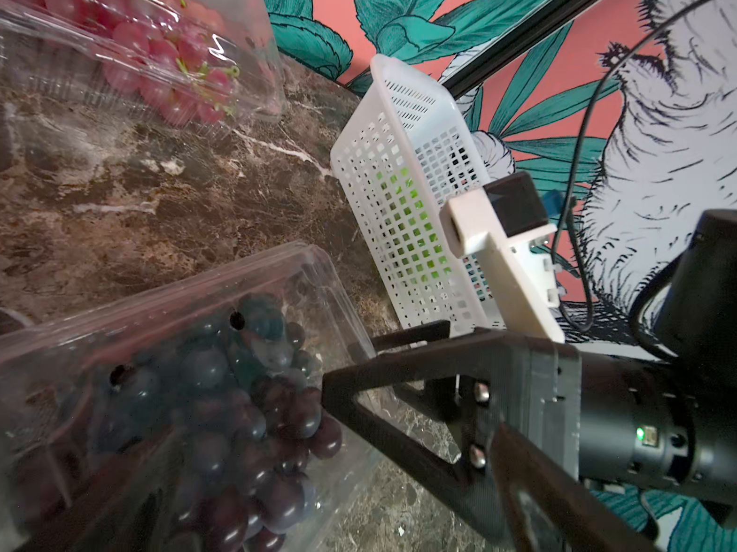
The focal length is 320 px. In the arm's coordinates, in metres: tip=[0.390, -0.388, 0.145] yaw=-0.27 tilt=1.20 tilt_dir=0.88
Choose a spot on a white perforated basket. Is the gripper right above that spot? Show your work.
White perforated basket: at (408, 207)
Where the gripper would land: (167, 452)
Offset right in the picture ~ 0.143 m
Offset up in the picture ~ 0.193 m
Picture right, in the arm's axes = (cos(yaw), sin(yaw)) = (cos(-0.27), sin(-0.27)) = (0.964, -0.267)
Picture up, in the arm's axes = (-sin(yaw), cos(yaw)) = (0.267, 0.964)
Move = offset right * picture right + offset up * picture up = 0.143 * (0.964, -0.267) + 0.193 * (0.267, 0.964) = (0.189, 0.148) m
Goal = tip + move = (0.390, -0.388) + (0.189, 0.148) = (0.579, -0.240) m
Length of the move = sqrt(0.189**2 + 0.148**2) = 0.240 m
Lined up (within 0.02 m)? 0.240 >= 0.02, so no
